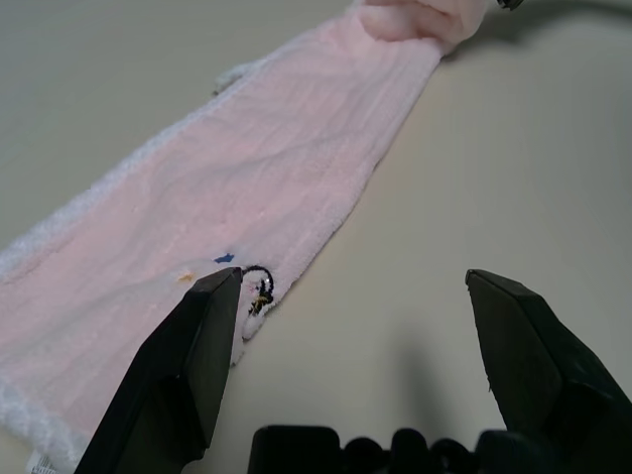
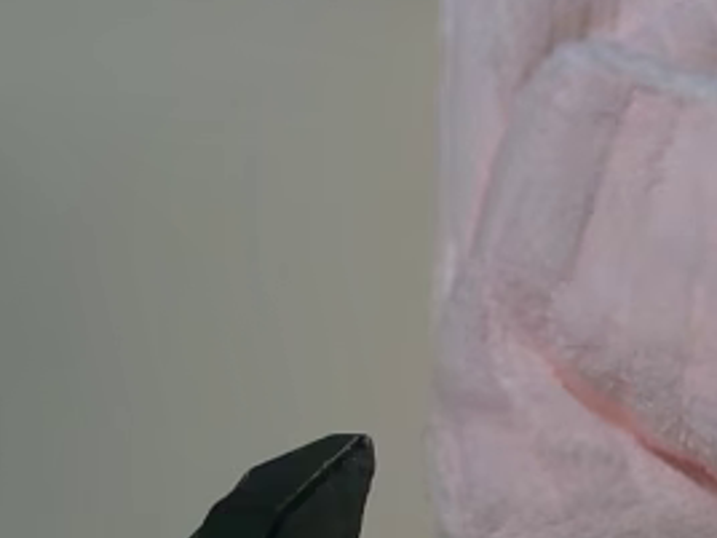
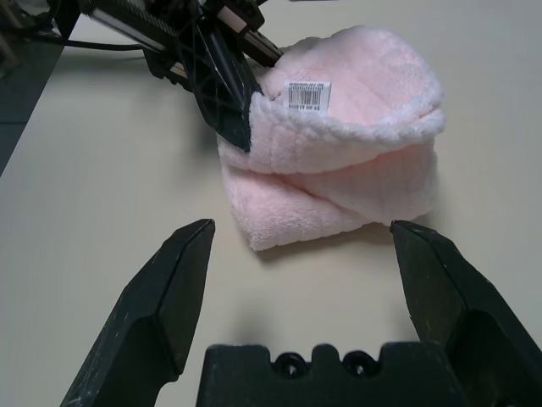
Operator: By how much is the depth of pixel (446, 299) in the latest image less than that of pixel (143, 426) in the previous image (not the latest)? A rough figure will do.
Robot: 0.12 m
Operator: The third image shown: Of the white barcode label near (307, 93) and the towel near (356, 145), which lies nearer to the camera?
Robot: the towel
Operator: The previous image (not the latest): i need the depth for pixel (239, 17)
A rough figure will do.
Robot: around 0.33 m
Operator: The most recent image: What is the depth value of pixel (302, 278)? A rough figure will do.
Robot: around 0.17 m
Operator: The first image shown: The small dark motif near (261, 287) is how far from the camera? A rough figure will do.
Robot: around 0.17 m
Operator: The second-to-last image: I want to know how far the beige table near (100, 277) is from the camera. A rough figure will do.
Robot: around 0.24 m
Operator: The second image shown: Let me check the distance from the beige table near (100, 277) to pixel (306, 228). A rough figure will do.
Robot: around 0.05 m
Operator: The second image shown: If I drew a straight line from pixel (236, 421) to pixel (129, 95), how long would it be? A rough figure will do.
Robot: around 0.13 m
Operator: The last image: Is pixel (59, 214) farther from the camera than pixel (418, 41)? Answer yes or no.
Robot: no
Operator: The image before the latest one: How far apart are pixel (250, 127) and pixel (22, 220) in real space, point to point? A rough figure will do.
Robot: around 0.06 m
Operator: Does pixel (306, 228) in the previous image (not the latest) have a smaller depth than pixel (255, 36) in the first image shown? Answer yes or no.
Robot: yes
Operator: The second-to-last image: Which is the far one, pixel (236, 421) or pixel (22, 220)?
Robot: pixel (22, 220)
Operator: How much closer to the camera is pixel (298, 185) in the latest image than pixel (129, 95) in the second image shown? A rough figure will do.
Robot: 0.13 m
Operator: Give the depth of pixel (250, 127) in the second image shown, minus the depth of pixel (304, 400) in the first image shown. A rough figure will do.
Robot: 0.14 m
